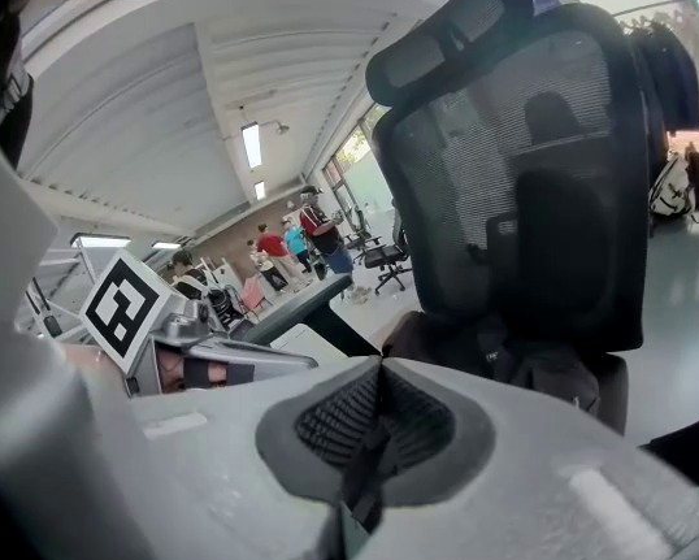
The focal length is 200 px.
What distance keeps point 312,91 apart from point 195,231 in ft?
15.19

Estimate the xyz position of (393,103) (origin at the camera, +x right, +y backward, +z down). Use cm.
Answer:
(8.3, -31.9, -37.7)

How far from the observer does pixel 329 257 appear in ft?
7.99

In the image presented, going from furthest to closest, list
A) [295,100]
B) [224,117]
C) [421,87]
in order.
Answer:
[295,100] > [224,117] > [421,87]

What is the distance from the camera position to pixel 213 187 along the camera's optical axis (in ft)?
10.82

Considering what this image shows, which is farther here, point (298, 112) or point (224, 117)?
point (298, 112)

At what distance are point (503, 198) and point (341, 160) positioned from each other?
438.5 centimetres

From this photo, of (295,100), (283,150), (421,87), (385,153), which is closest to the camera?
(421,87)

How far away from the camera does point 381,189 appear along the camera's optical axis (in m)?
3.20

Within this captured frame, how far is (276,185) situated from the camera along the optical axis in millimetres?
4943

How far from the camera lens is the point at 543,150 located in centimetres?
15.8

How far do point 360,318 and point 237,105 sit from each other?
2932 mm

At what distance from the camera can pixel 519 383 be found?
20.7cm

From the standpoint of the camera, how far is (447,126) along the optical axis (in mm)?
268

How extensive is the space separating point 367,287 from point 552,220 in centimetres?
270.0

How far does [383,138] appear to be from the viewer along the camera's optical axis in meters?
0.40

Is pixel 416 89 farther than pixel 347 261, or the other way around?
pixel 347 261

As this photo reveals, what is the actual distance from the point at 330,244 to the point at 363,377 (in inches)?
91.71

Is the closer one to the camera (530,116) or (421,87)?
(530,116)

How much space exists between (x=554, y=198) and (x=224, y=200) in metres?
5.51

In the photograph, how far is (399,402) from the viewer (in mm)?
84

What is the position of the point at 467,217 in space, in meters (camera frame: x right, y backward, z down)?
(0.216, -0.312, -0.114)

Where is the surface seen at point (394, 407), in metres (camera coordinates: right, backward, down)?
(0.021, -0.088, 0.064)
